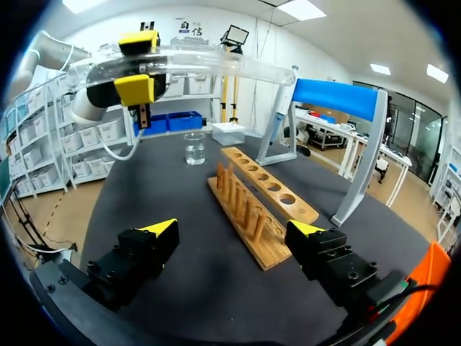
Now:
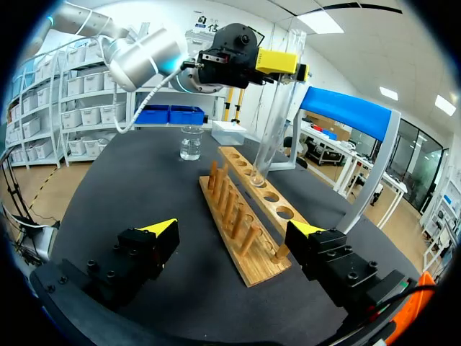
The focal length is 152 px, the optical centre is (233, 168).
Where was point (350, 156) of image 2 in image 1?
[351, 137]
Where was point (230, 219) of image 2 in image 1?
[240, 212]
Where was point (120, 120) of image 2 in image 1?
[120, 135]
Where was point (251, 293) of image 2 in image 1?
[267, 275]
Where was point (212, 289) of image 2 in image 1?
[232, 276]
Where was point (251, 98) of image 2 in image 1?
[245, 94]
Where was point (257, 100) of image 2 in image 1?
[252, 95]
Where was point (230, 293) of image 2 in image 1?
[249, 278]
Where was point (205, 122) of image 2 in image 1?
[204, 124]
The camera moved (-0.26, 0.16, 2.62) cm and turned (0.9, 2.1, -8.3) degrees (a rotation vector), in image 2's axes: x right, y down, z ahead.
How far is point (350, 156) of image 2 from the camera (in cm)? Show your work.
Match in image 1: (351, 137)
Lens distortion: too large to triangulate
Estimated depth ≈ 134.1 cm
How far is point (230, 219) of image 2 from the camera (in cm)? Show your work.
Match in image 1: (240, 212)
Lens distortion: small
Without the rotation = (240, 212) rotated by (-0.9, -2.1, 8.3) degrees = (228, 215)
Shift in y = 215 - 219 = -4 px, too small to triangulate
Estimated depth ≈ 22.1 cm
